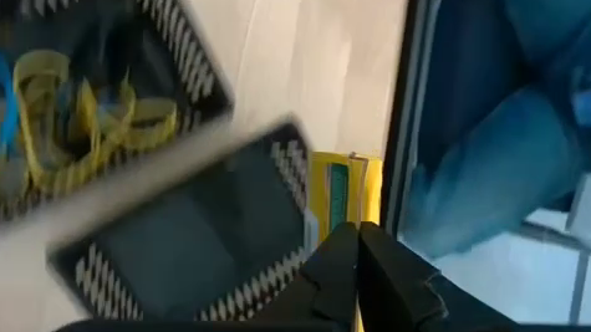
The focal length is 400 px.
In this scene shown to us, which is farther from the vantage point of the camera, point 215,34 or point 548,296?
point 548,296

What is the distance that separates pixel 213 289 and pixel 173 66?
156 millimetres

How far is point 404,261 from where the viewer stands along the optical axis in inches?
3.08

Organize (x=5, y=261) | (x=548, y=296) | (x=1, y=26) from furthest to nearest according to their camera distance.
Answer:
1. (x=548, y=296)
2. (x=5, y=261)
3. (x=1, y=26)

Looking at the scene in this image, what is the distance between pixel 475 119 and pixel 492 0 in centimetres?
23.4

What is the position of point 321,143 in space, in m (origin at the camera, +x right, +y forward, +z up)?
(0.021, 0.320, 0.018)

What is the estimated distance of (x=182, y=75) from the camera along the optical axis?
0.822ft

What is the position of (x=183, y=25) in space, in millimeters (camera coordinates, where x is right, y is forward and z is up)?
(-62, 229, 79)

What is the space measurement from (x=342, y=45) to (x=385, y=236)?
0.831 feet

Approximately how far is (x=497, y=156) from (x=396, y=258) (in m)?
0.711

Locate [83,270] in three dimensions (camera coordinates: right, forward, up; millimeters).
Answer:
(-132, 256, -65)

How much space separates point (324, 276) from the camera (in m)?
0.072

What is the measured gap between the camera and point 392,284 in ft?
0.229

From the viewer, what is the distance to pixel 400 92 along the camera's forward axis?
0.347 meters

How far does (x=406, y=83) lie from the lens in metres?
0.345

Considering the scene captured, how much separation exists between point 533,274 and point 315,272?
180.4cm

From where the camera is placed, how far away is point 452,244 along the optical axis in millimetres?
685

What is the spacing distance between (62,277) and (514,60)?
0.858 metres

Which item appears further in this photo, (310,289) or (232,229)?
(232,229)

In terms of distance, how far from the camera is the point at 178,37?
237 millimetres

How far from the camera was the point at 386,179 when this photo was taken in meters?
0.348

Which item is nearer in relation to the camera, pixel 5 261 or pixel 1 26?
pixel 1 26

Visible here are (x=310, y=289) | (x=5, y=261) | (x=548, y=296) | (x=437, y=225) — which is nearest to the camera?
(x=310, y=289)
